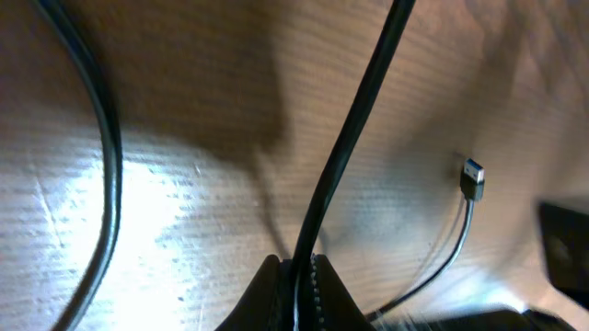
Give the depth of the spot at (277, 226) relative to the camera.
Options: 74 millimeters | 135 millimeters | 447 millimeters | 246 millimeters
135 millimeters
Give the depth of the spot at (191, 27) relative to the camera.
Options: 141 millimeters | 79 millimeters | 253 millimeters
79 millimeters
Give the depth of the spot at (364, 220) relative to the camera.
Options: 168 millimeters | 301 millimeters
168 millimeters
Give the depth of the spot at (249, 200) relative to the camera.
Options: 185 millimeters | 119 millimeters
119 millimeters
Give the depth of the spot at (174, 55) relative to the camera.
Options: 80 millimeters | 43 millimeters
80 millimeters
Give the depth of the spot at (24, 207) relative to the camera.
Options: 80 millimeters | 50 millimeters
80 millimeters
